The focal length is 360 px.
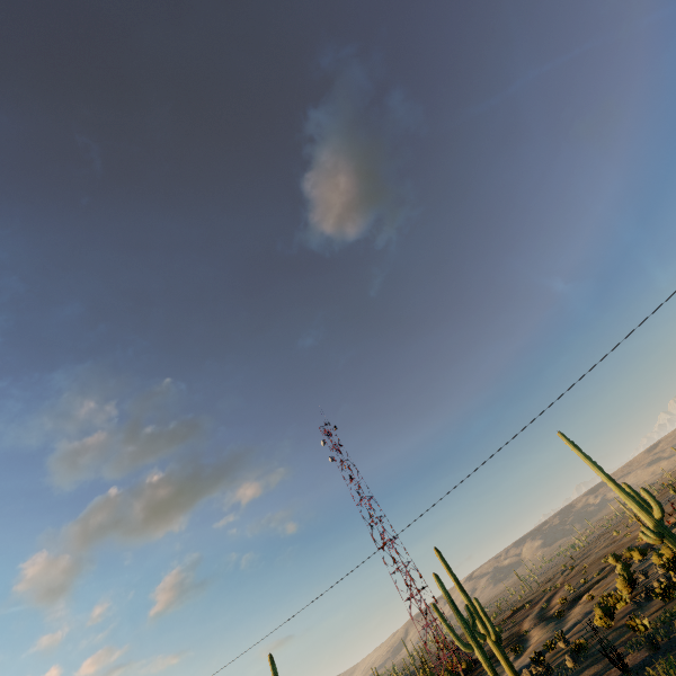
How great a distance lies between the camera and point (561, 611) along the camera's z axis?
58419 mm

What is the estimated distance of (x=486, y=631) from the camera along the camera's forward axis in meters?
25.7

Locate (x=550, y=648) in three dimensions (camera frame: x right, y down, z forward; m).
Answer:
(20.70, 29.86, 35.49)

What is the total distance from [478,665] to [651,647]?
6266 cm

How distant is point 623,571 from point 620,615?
23.2 m

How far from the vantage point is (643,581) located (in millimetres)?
39056

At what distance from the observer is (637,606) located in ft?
95.8

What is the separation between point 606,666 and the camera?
70.5 ft

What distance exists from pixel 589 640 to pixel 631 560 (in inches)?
1825

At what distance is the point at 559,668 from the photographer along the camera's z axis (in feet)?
89.4

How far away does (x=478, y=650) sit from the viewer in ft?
75.9

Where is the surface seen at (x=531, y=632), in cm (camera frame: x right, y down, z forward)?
(3252, 4890, 6124)

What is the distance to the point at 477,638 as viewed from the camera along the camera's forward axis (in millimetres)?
23651

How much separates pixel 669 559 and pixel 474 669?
49729 millimetres

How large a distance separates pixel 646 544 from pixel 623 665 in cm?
6948

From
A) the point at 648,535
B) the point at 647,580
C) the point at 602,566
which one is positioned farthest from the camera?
the point at 602,566

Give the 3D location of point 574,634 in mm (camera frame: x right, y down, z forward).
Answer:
(23501, 29191, 36211)

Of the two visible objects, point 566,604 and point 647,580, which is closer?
point 647,580

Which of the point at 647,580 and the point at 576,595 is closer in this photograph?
the point at 647,580

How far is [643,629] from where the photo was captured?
22859 mm

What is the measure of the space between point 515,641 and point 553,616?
25.8 feet

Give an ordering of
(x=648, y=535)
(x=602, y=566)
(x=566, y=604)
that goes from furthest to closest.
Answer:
(x=602, y=566) → (x=566, y=604) → (x=648, y=535)
